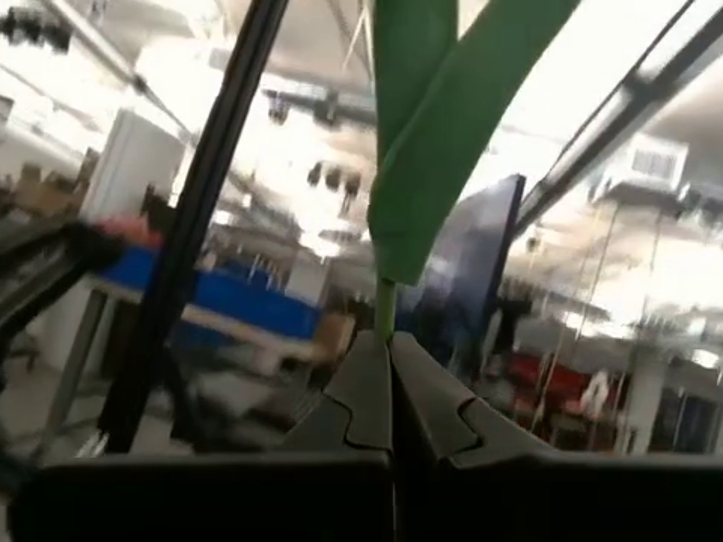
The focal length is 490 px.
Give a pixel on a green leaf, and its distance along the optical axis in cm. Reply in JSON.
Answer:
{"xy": [431, 121], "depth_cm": 9.8}

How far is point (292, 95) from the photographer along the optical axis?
3.588 m

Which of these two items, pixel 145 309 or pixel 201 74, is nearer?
pixel 145 309

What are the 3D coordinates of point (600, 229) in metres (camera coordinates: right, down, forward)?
(1.860, -0.324, 3.870)

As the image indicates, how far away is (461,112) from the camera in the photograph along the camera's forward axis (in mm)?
98

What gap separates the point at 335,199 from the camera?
424.3 centimetres

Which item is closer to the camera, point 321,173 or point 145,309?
point 145,309

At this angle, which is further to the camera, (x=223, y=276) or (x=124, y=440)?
(x=223, y=276)

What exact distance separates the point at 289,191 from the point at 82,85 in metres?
1.869

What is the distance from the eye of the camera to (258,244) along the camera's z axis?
13.552ft

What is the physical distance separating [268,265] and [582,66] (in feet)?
8.908

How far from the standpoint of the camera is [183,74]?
3625 mm

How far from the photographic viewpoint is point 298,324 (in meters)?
2.323

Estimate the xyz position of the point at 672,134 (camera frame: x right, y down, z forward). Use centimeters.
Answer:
(171.2, -75.3, 274.0)

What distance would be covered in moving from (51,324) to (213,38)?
249.1 cm

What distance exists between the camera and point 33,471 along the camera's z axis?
0.587m

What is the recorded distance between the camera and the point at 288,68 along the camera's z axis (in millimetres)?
3451

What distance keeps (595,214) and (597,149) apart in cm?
198.5
